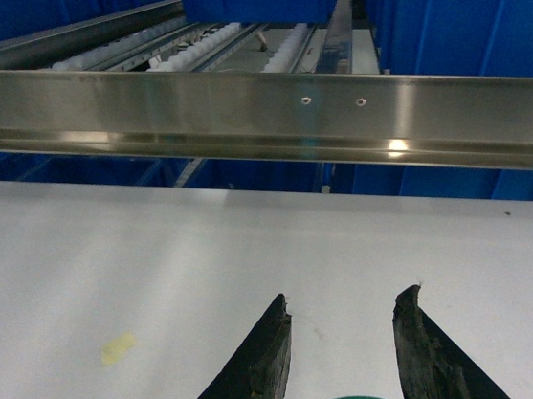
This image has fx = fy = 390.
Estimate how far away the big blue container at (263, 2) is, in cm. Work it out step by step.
Physical size ≈ 32.9 cm
Opposite edges: (183, 2), (334, 2)
Size in the image = 334 − 183 = 151 px
Distance = focal length × physical size / size in the image = 390 × 32.9 / 151 = 85.0 cm
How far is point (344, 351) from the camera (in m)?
0.359
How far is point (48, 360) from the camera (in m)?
0.361
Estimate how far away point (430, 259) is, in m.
0.436
